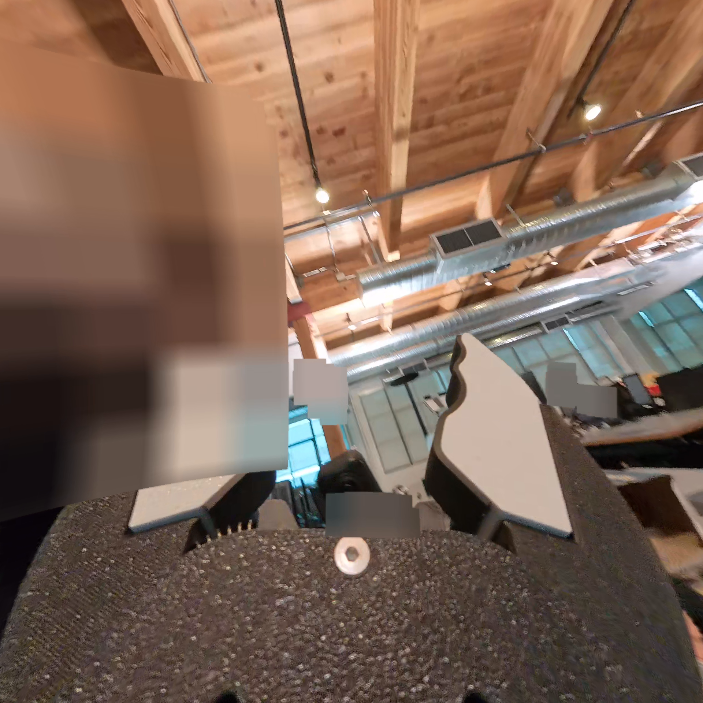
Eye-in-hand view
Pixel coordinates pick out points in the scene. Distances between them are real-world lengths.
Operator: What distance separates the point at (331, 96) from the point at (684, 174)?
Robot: 3.63 m
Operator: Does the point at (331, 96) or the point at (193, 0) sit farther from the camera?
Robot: the point at (331, 96)
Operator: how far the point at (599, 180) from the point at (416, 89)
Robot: 2.52 m
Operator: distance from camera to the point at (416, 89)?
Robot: 2.22 m
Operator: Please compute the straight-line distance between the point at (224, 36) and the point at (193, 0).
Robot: 0.18 m
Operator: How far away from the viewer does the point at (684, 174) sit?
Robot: 2.99 m
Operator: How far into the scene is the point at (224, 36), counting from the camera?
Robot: 1.70 m
